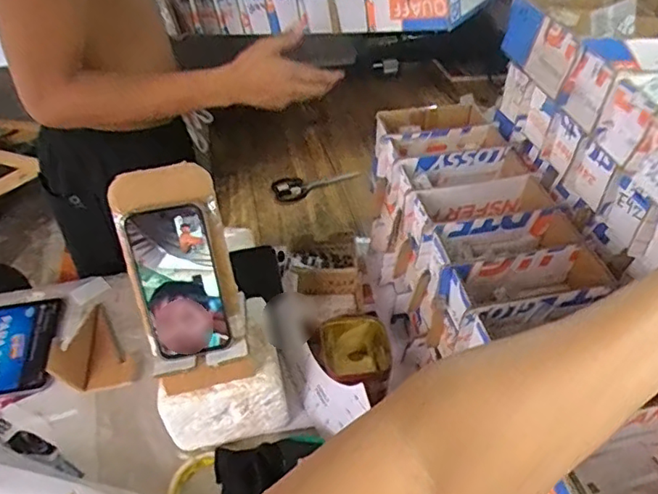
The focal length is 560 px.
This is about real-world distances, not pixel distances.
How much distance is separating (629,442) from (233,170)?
946 millimetres

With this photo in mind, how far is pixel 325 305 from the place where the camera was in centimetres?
83.9

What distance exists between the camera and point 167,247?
0.567 metres

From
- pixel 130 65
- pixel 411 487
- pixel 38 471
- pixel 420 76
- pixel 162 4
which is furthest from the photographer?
pixel 420 76

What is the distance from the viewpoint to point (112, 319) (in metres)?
0.886

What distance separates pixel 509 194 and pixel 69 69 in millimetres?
605

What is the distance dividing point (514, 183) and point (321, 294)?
32.7 centimetres

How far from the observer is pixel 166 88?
2.462 ft

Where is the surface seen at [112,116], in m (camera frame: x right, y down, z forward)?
(-0.300, -0.180, 0.781)

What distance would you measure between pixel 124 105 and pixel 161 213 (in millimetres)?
276

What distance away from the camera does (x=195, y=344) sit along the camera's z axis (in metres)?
0.612

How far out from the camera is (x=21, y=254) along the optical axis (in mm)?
2304

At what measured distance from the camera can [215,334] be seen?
24.02 inches

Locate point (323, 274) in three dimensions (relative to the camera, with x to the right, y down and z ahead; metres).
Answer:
(-0.009, 0.042, 0.850)

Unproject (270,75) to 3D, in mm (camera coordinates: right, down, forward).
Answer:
(-82, -242, 790)

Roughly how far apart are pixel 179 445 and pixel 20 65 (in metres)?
0.498

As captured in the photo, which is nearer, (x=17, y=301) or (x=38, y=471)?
(x=38, y=471)

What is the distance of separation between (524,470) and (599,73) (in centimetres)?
42.7

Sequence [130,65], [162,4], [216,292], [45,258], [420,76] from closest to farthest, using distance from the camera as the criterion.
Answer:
[216,292]
[130,65]
[162,4]
[420,76]
[45,258]

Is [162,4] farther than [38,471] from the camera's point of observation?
Yes

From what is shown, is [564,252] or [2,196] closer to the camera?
[564,252]

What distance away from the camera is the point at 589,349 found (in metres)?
0.338

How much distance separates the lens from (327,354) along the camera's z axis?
2.470ft
